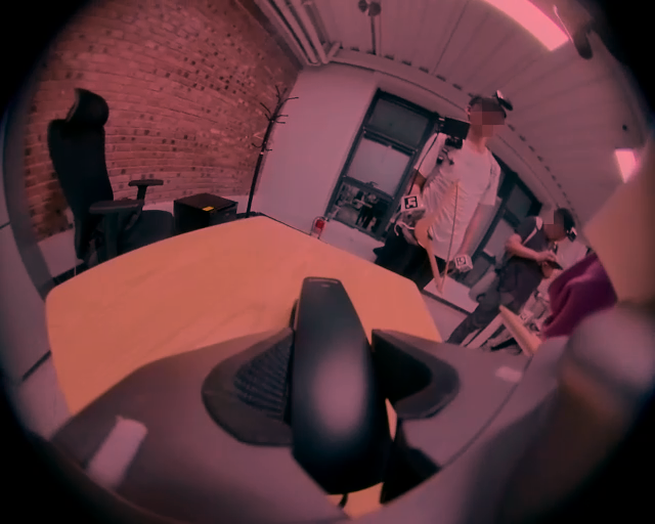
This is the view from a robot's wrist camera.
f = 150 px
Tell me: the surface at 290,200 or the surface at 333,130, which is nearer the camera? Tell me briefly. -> The surface at 333,130 is closest.
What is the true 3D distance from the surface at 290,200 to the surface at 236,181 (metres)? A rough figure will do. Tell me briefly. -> I get 0.8 meters.
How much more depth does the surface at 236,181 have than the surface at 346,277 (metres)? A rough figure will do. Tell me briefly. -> The surface at 236,181 is 1.4 meters farther back.
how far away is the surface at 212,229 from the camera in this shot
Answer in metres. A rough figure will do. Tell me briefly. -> Approximately 0.3 meters.
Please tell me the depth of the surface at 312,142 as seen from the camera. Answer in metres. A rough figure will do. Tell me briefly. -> 1.9 meters from the camera.
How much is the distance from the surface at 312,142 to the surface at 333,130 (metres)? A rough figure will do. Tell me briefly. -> They're about 0.3 meters apart.
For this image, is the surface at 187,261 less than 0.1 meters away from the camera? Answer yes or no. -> No.
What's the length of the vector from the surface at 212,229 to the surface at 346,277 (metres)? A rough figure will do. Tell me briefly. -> Close to 0.4 meters.
